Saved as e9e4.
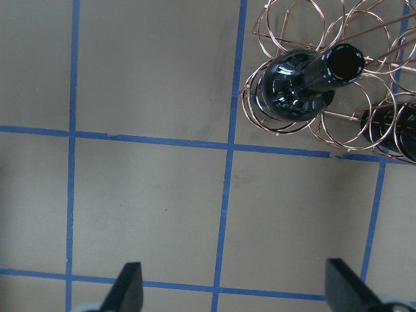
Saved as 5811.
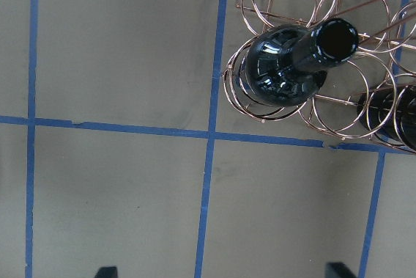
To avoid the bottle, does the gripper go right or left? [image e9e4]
left
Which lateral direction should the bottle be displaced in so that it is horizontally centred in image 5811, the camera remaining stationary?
left
